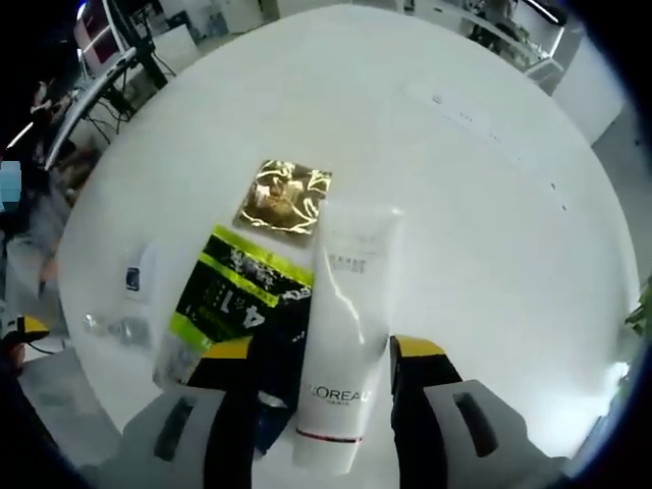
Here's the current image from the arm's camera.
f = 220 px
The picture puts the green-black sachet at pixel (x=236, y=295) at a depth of 0.140 meters.
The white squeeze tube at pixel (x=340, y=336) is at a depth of 0.115 meters.
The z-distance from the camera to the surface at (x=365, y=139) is 0.177 meters.
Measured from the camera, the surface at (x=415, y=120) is 0.182 meters away.
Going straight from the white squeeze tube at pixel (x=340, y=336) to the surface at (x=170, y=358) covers 0.146 meters.
